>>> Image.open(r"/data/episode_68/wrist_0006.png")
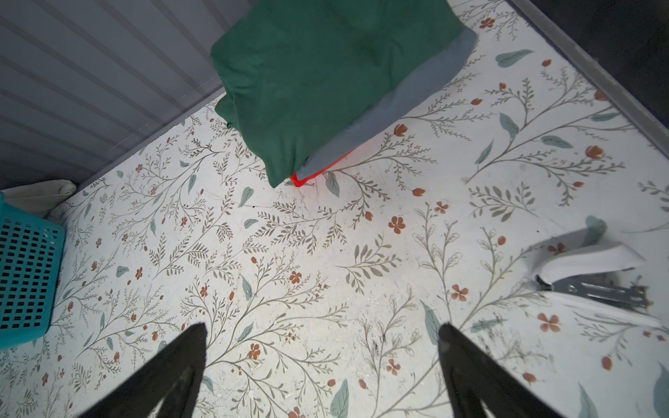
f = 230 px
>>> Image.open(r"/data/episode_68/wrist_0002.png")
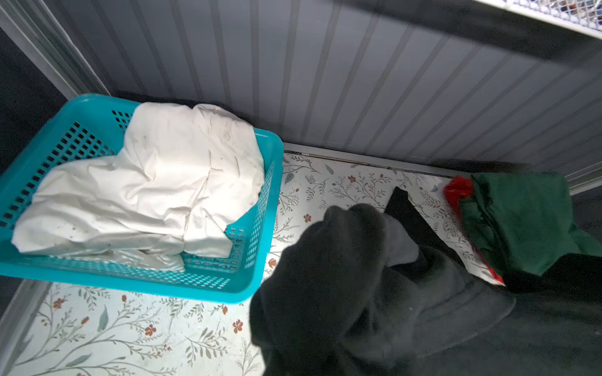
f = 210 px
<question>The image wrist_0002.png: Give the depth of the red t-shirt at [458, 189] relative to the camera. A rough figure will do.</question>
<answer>510 millimeters.</answer>
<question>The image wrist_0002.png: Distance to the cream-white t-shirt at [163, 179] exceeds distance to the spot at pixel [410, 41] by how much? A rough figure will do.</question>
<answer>86 millimeters.</answer>
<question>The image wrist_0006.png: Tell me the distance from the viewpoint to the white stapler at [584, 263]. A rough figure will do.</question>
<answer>168 millimeters.</answer>
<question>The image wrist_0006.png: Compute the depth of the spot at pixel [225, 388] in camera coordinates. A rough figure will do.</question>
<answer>267 millimeters.</answer>
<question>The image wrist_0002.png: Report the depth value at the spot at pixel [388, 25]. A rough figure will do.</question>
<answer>306 millimeters.</answer>
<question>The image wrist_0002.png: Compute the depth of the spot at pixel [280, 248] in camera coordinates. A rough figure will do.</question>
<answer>403 millimeters.</answer>
